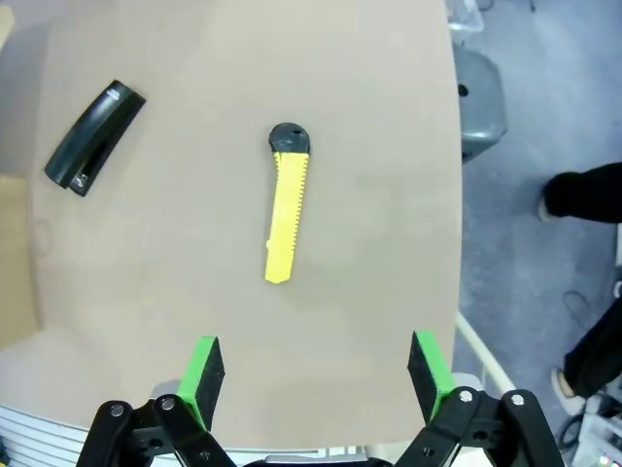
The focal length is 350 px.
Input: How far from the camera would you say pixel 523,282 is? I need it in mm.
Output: That's 1258 mm.
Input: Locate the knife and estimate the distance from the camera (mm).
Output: 284,206, 314 mm
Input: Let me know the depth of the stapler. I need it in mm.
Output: I'd estimate 267 mm.
